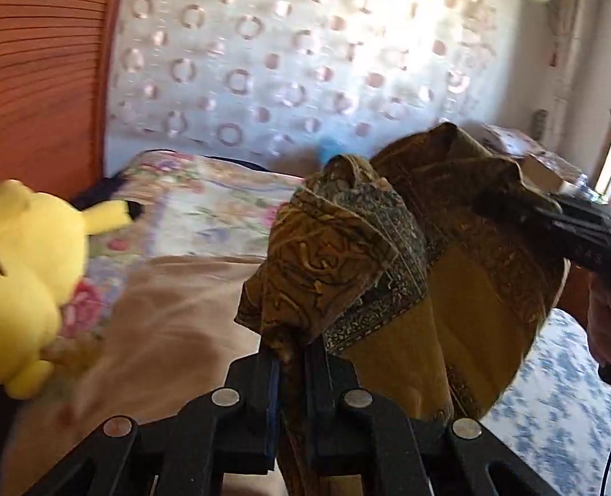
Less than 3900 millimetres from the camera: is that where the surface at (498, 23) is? Yes
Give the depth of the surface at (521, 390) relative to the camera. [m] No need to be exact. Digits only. 0.34
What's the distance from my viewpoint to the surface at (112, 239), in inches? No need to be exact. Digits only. 27
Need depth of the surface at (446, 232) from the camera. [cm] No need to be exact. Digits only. 19
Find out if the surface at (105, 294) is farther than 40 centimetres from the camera Yes
